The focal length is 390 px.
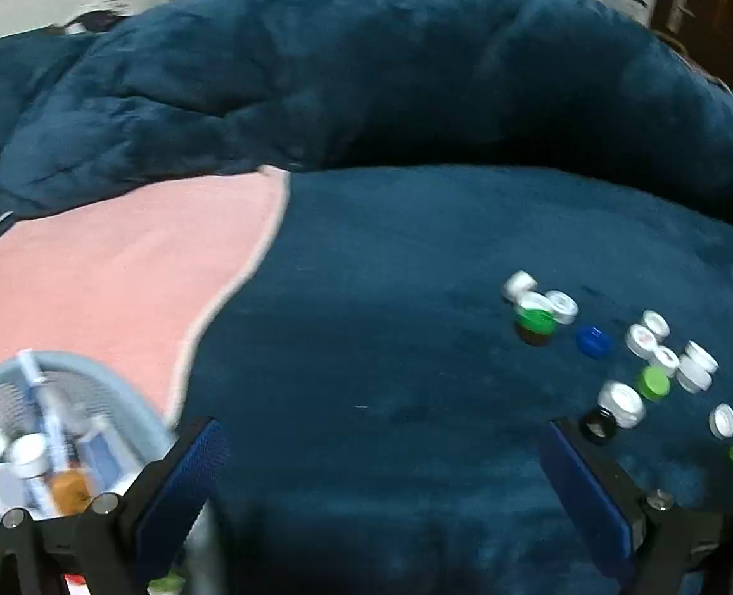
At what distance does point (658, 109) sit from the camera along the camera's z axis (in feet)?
1.221

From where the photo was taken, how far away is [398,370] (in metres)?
0.272

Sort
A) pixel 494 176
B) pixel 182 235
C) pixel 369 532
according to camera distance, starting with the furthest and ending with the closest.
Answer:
pixel 494 176 > pixel 182 235 > pixel 369 532

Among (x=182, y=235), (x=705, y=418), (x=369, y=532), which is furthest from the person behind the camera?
(x=182, y=235)

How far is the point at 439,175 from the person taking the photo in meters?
0.467

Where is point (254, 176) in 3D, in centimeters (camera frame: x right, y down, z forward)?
(-14.3, -15.3, 46.5)

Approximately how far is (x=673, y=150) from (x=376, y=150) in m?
0.433

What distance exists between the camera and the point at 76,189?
41.8 cm

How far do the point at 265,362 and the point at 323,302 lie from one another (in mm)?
73

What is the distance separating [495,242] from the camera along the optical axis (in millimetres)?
384

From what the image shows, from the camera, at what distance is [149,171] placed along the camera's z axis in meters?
0.448

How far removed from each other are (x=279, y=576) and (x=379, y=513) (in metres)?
0.071

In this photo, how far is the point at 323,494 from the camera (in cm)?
21.0

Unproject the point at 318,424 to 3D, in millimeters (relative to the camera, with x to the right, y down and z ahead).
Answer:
(-31, 82, 241)

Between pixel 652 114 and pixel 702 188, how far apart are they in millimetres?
172

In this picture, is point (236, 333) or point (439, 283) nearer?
point (236, 333)

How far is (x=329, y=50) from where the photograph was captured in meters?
0.395

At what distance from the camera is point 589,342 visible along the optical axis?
277mm

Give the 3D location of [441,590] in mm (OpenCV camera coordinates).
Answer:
(39, 163, 169)

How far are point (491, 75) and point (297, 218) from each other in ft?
0.945

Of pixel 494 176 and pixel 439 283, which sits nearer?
pixel 439 283

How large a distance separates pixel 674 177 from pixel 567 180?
0.629 feet

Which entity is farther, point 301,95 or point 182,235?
point 301,95
